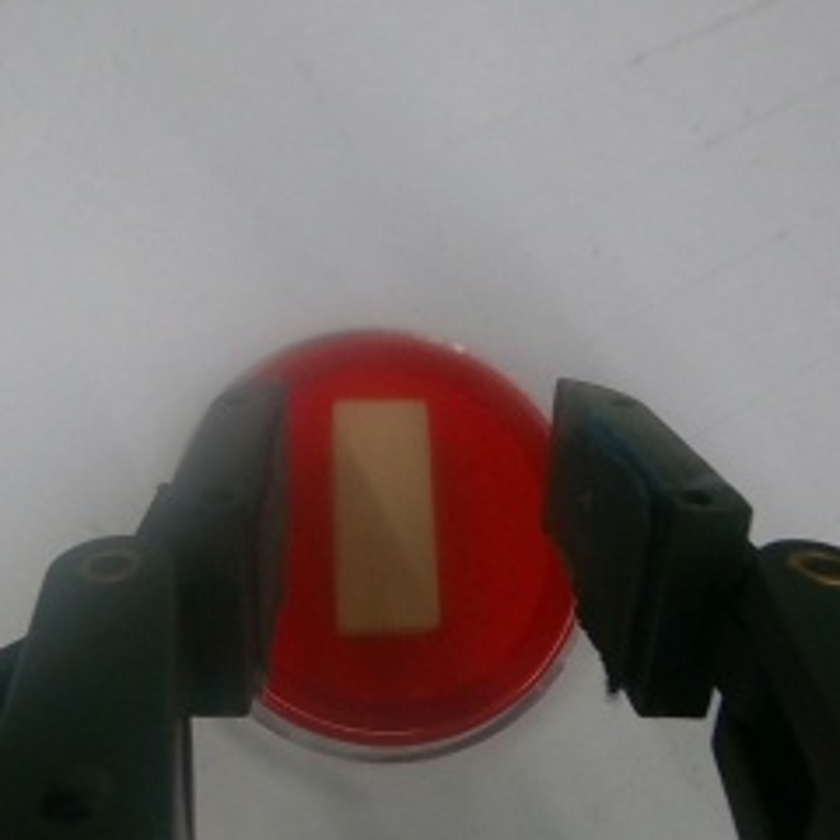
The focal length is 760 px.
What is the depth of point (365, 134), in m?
0.186
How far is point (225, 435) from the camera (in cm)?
9.3
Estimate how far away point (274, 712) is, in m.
0.129
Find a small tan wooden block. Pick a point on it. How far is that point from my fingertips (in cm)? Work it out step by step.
Where the fingertips would meet: at (419, 464), depth ≈ 11.2 cm
Small tan wooden block: at (383, 435), depth ≈ 14.5 cm
Ahead = object depth − fingertip depth = 14.5 − 11.2 = 3.3 cm
Right of the fingertips ≈ -0.4 cm
Down from the fingertips ≈ -0.3 cm
Distance = √(ahead² + right² + down²) = √(3.3² + (-0.4)² + (-0.3)²) = 3.3 cm
